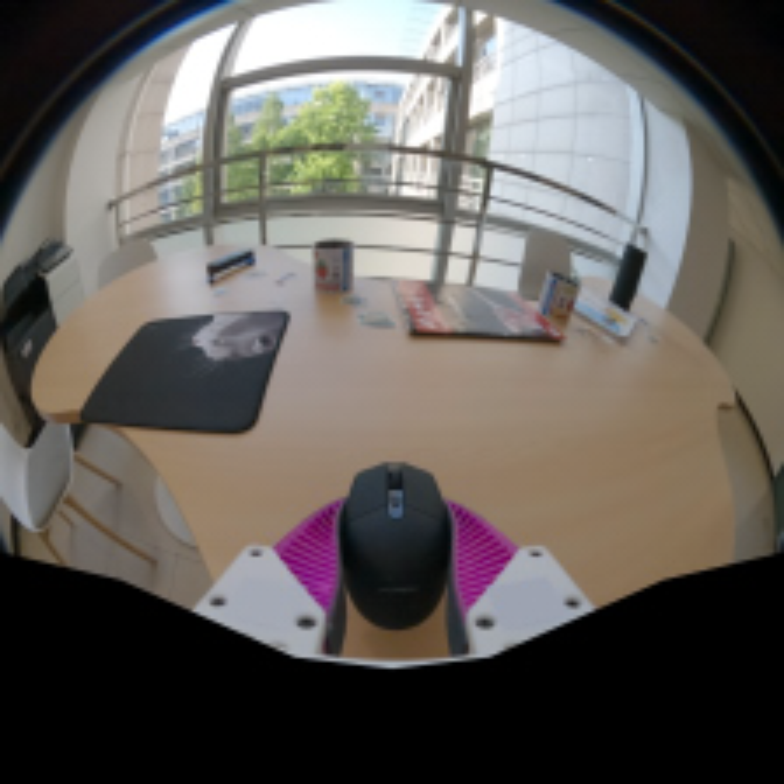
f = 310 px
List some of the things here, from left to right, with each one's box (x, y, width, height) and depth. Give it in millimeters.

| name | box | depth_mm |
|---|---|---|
| black mouse pad | [80, 312, 210, 122] | 324 |
| white chair | [154, 476, 42, 70] | 888 |
| white chair | [518, 228, 52, 73] | 1313 |

